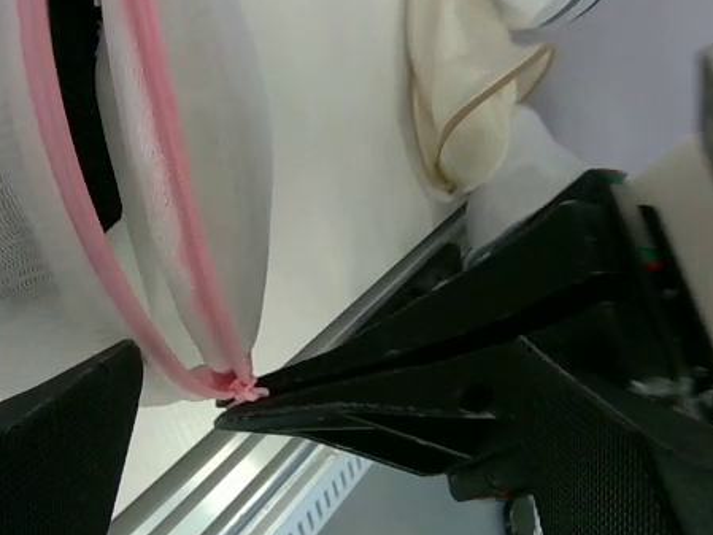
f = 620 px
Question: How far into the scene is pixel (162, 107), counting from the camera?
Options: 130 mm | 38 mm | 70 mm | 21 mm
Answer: 130 mm

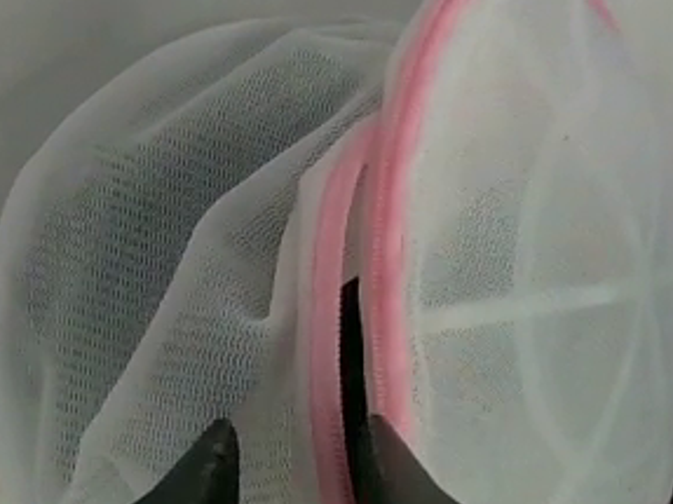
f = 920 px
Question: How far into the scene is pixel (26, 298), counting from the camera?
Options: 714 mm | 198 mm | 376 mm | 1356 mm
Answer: 198 mm

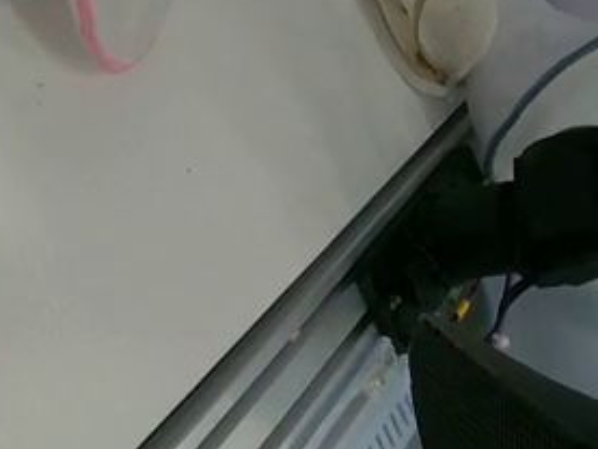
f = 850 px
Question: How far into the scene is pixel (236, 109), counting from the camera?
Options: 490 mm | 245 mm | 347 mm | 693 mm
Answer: 490 mm

